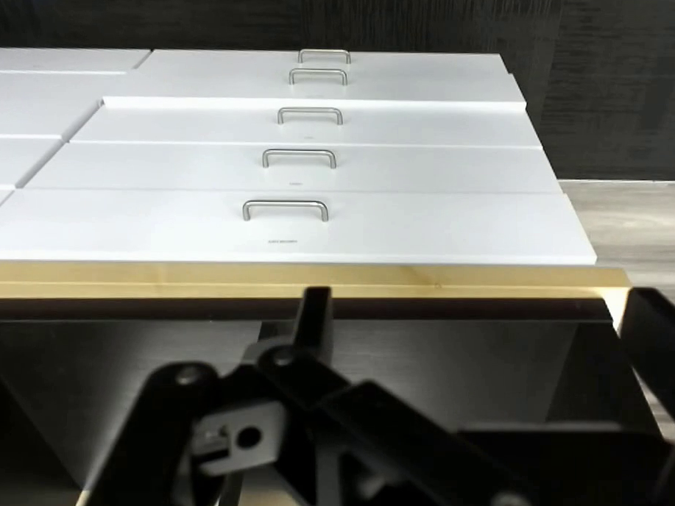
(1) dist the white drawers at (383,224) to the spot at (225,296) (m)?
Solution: 0.220
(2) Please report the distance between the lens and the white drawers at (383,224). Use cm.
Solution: 71.0
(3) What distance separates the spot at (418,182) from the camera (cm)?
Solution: 78.8
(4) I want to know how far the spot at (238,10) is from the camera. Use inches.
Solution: 49.4
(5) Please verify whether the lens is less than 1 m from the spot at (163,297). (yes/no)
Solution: Yes
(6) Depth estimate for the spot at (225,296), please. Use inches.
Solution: 25.5
